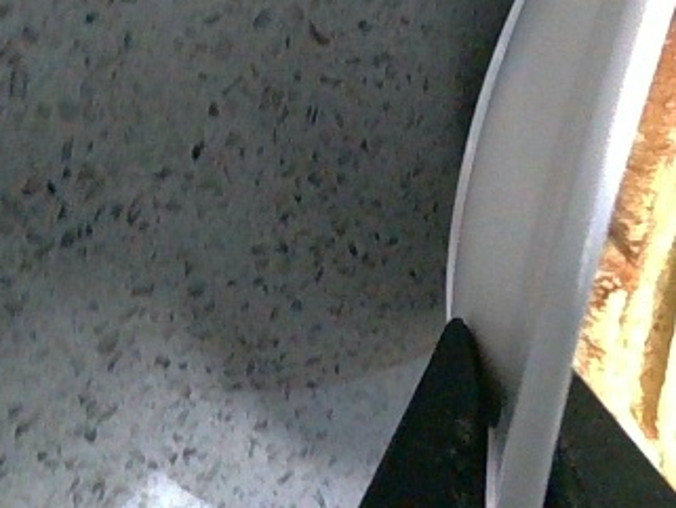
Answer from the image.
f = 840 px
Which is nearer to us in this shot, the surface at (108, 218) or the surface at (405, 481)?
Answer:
The surface at (405, 481).
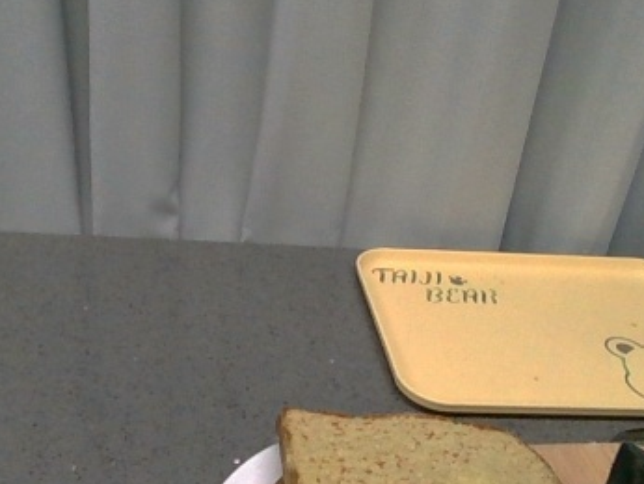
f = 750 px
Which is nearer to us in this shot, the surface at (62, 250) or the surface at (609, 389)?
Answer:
The surface at (609, 389).
